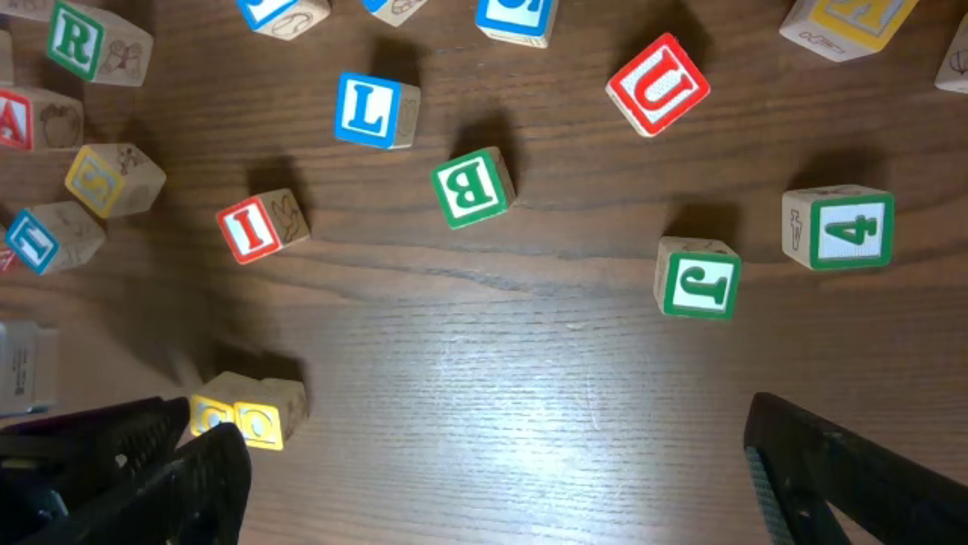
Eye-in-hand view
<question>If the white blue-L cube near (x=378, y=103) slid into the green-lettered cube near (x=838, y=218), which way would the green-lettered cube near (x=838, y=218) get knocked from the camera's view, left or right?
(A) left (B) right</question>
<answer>B</answer>
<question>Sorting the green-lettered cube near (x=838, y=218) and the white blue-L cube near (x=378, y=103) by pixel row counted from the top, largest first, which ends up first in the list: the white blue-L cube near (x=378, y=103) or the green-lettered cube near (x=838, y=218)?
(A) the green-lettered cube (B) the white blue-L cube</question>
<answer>A</answer>
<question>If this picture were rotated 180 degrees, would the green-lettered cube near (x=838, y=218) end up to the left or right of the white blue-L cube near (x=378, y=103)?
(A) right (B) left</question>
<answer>B</answer>
